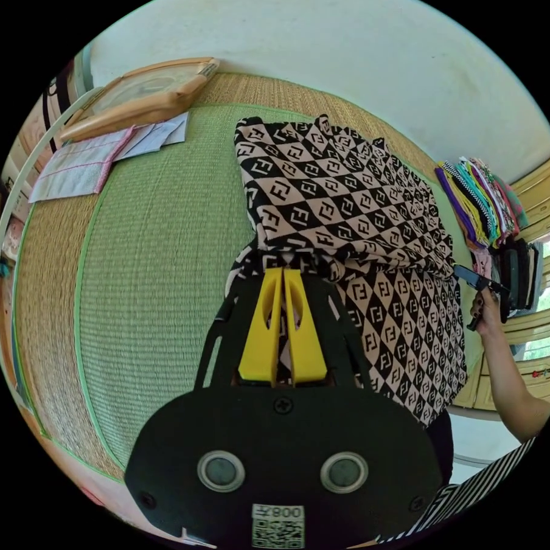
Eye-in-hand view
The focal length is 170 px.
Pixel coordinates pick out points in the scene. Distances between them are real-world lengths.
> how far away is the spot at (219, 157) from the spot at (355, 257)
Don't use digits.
twenty-seven centimetres
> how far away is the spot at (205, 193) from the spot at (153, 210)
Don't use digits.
eight centimetres
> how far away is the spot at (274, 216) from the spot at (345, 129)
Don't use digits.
thirty-six centimetres
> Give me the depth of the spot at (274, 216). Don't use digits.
twenty centimetres
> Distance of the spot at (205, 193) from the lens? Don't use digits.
twenty-three centimetres
